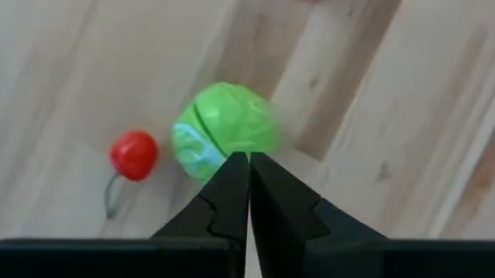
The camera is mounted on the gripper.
(1) is the red cherry too wide for a gripper opening of 6 cm?
Solution: No.
(2) In this wrist photo, which way must the red cherry be shifted sideways to sit at the horizontal centre?
Solution: Right.
